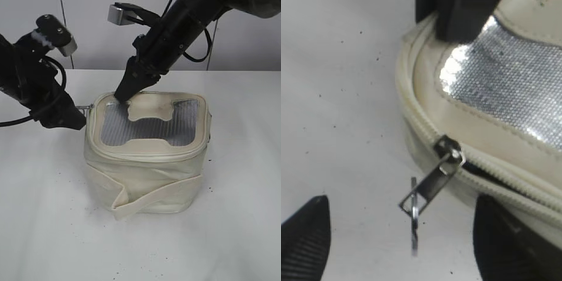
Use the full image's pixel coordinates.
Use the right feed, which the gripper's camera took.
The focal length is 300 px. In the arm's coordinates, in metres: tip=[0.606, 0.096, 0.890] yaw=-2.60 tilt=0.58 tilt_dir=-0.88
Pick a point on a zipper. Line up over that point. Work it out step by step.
Zipper: at (450, 150)
Spot straight below the gripper: (412, 208)
Offset right in the image ~ 0.018 m
Offset up in the image ~ 0.023 m
Image right, in the arm's axes = (cos(yaw), sin(yaw)) = (cos(-2.60), sin(-2.60)) = (-0.857, -0.516)
Image up, in the arm's axes = (-sin(yaw), cos(yaw)) = (0.516, -0.857)
Move = offset right * image right + offset up * image up = 0.018 * (-0.857, -0.516) + 0.023 * (0.516, -0.857) = (-0.004, -0.029) m
Target = tip + move = (0.606, 0.096) + (-0.004, -0.029) = (0.602, 0.067) m
Distance to move = sqrt((-0.004)**2 + (-0.029)**2) = 0.029 m
Lined up before the move (within 0.02 m)? 0.029 >= 0.02, so no
